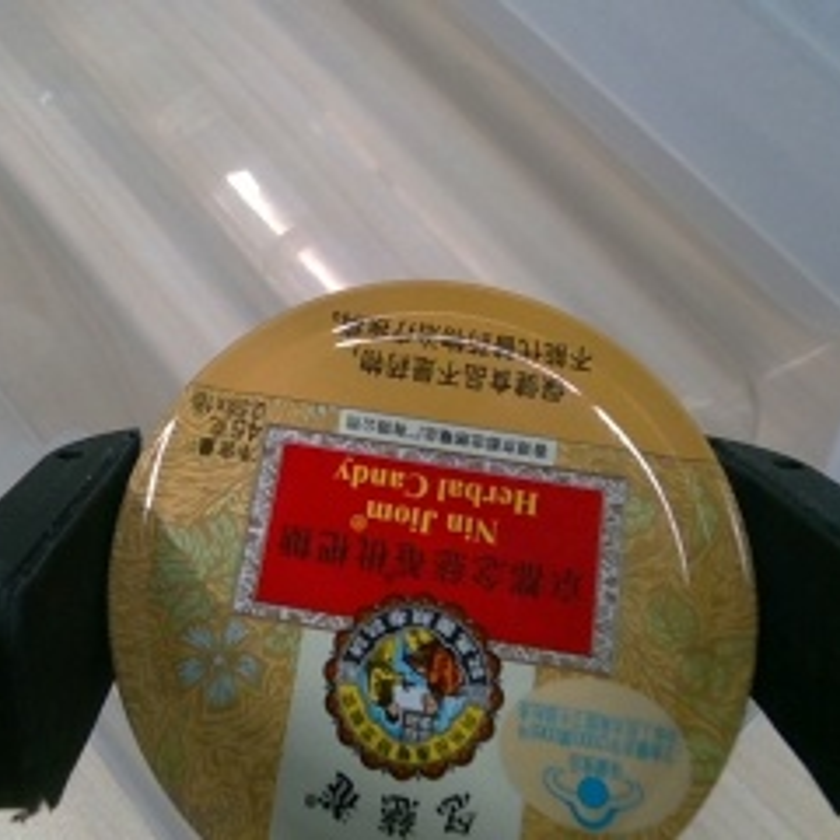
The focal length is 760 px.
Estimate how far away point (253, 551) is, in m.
0.076
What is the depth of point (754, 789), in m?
0.199
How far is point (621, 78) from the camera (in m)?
0.262
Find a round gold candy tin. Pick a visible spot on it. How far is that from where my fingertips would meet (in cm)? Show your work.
Where the fingertips would meet: at (398, 463), depth: about 11.2 cm
Round gold candy tin: at (435, 603), depth: about 7.4 cm
Forward = object depth - fingertip depth = 7.4 - 11.2 = -3.8 cm
Right of the fingertips: about 0.1 cm
Down from the fingertips: about 1.1 cm
Distance = sqrt(forward^2 + right^2 + down^2) = sqrt((-3.8)^2 + 0.1^2 + 1.1^2) = 4.0 cm
